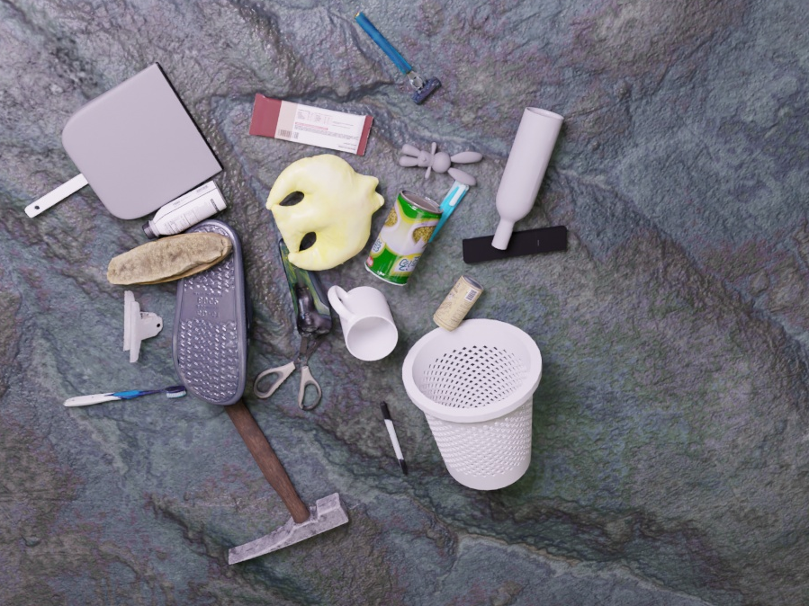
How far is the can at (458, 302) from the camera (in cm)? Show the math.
Edge pixels: (474, 279), (440, 327)
Actual size ≈ 8.7 cm
Apparent size = √((474 - 440)² + (327 - 279)²) = 59 px
Focal length ≈ 830 px
Depth = focal length · actual size / apparent size = 830 · 8.7 / 59 = 122.4 cm
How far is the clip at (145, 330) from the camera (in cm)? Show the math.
Edge pixels: (132, 291), (131, 362)
Actual size ≈ 10.4 cm
Apparent size = √((132 - 131)² + (362 - 291)²) = 71 px
Depth = focal length · actual size / apparent size = 830 · 10.4 / 71 = 121.6 cm
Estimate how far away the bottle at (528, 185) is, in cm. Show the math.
Edge pixels: (545, 109), (498, 249)
Actual size ≈ 20.3 cm
Apparent size = √((545 - 498)² + (249 - 109)²) = 148 px
Depth = focal length · actual size / apparent size = 830 · 20.3 / 148 = 113.8 cm
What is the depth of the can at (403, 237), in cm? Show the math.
Edge pixels: (424, 196), (381, 280)
Actual size ≈ 13.1 cm
Apparent size = √((424 - 381)² + (280 - 196)²) = 94 px
Depth = focal length · actual size / apparent size = 830 · 13.1 / 94 = 115.7 cm
